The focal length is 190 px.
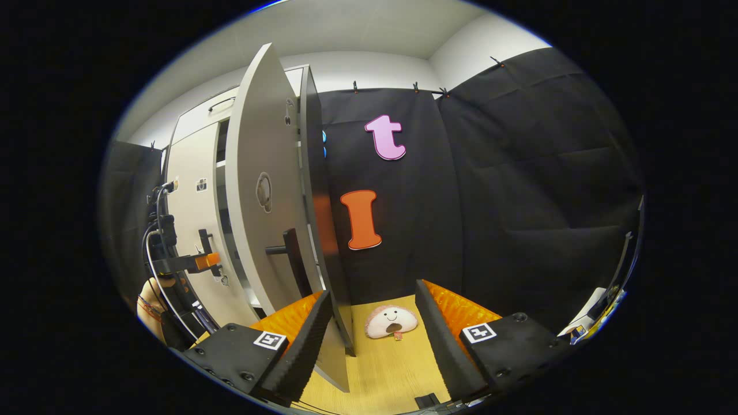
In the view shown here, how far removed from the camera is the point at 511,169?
0.581m

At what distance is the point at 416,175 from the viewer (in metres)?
0.822

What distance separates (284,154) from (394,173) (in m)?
0.604

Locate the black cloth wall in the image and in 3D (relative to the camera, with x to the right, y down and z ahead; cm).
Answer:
(518, 196), at (60.0, -7.2, 56.9)

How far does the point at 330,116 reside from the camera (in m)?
0.740

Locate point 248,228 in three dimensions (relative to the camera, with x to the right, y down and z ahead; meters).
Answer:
(-0.105, 0.016, 0.133)

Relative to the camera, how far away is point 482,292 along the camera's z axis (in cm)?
74.9

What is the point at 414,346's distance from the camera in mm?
464

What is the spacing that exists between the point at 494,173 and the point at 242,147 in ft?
2.818

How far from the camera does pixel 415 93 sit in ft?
2.657

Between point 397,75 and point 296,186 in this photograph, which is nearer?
point 296,186

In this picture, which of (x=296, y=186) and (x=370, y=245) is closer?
(x=296, y=186)

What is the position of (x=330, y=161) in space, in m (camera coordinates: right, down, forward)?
(-0.172, -0.244, 0.752)

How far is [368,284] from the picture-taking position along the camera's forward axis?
81.5cm

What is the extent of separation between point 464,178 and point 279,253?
0.910m

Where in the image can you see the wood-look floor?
(398,369)

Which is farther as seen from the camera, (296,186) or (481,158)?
(481,158)

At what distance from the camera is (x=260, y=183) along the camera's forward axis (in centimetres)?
17.0

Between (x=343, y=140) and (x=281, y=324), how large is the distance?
2.642 ft
